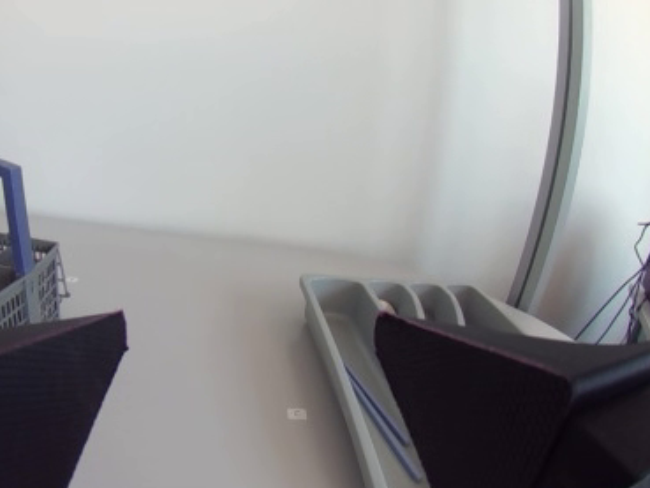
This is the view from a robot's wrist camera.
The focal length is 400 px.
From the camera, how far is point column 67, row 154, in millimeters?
Roughly 681 millimeters.
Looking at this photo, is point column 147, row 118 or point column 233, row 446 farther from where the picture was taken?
The more distant is point column 147, row 118.
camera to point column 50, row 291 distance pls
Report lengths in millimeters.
The camera is 303 millimeters from point column 50, row 291.
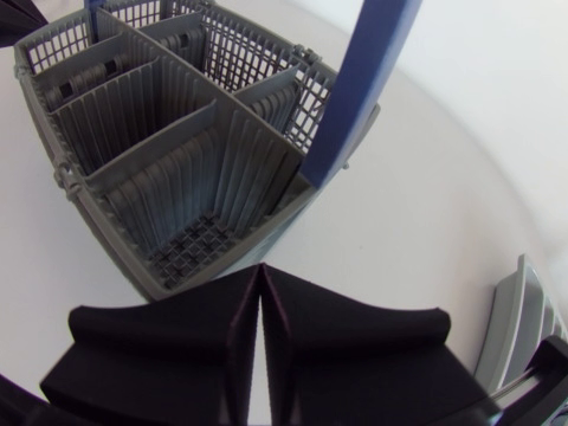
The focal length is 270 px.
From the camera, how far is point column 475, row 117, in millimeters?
Roughly 435 millimeters.
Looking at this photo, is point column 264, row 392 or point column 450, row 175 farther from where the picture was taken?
The more distant is point column 450, row 175.
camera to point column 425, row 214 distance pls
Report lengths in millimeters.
The camera is 289 millimeters from point column 425, row 214.
